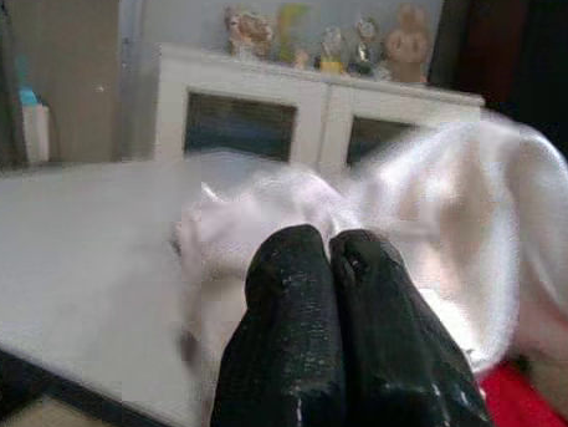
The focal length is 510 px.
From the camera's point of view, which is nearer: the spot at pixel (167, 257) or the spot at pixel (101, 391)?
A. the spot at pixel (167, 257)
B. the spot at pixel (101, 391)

B.

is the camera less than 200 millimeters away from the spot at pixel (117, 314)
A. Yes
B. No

B.

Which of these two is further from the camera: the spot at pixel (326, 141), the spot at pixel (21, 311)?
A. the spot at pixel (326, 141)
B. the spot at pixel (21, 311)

A.

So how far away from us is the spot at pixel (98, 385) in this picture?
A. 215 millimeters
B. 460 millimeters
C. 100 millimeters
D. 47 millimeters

A.

